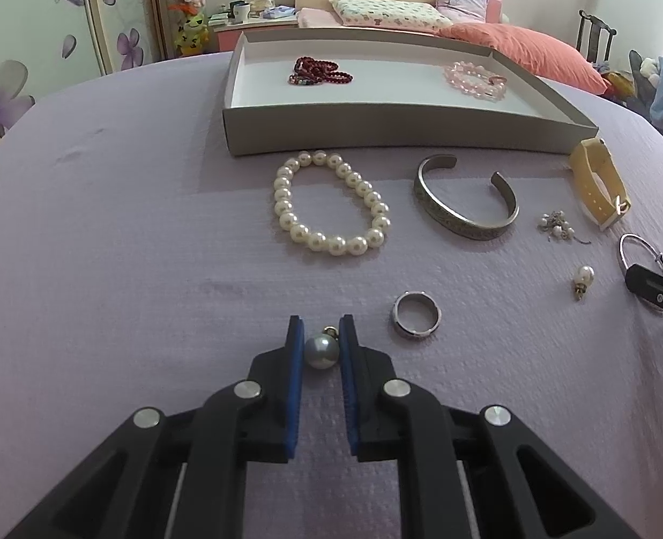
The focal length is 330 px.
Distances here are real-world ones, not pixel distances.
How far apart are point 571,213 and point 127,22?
1879 millimetres

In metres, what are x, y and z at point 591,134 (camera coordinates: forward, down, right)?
(0.216, -0.119, 0.245)

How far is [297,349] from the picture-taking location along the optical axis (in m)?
0.098

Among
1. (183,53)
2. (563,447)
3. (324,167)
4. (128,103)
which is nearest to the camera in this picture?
(563,447)

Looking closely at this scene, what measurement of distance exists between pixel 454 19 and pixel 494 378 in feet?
7.178

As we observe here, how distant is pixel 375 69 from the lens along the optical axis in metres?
0.296

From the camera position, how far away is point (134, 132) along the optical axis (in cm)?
21.6

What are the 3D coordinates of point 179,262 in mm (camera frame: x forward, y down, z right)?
(147, -3, -73)

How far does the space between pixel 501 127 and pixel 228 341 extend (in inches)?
8.92

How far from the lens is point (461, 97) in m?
0.275

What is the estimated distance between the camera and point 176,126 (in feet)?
0.718

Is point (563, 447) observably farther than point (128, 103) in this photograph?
No

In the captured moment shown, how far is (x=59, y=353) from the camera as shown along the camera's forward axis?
0.112 metres

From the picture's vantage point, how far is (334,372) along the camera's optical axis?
0.123 meters

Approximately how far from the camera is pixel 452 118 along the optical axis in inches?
7.58

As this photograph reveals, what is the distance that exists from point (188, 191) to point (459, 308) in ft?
0.520

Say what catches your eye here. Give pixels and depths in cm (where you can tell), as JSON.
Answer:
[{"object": "grey tray", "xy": [403, 132], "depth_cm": 19.9}, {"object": "silver ring", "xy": [409, 328]}, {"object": "single pearl pendant", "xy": [321, 353], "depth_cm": 11.9}, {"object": "dark red bead string", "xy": [320, 73]}, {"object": "silver cuff", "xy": [462, 223], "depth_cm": 16.4}, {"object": "pearl bracelet", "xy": [291, 221]}]

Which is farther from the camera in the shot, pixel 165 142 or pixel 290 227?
pixel 165 142
